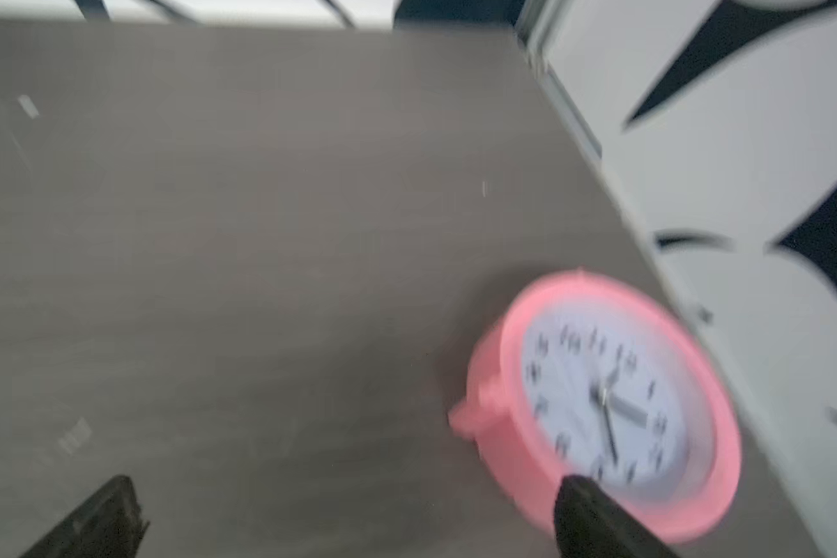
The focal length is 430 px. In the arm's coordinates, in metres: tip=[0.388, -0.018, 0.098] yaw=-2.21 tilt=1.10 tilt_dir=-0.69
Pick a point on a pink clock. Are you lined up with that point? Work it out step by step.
Pink clock: pixel (609, 401)
Spot straight below the gripper: (336, 541)
Gap right in the image ≈ 0.117 m
Gap up in the image ≈ 0.048 m
Image right, in the arm's axes = (cos(yaw), sin(yaw)) = (cos(-2.21), sin(-2.21)) = (-0.597, -0.803)
Image up, in the arm's axes = (-sin(yaw), cos(yaw)) = (0.803, -0.597)
Move = gap right × image right + gap up × image up = 0.117 × (-0.597, -0.803) + 0.048 × (0.803, -0.597) = (-0.031, -0.123) m
Goal = tip + move = (0.388, -0.018) + (-0.031, -0.123) = (0.357, -0.141) m
Length of the move = √((-0.031)² + (-0.123)²) = 0.127 m
Lined up (within 0.02 m)? 0.127 ≥ 0.02, so no
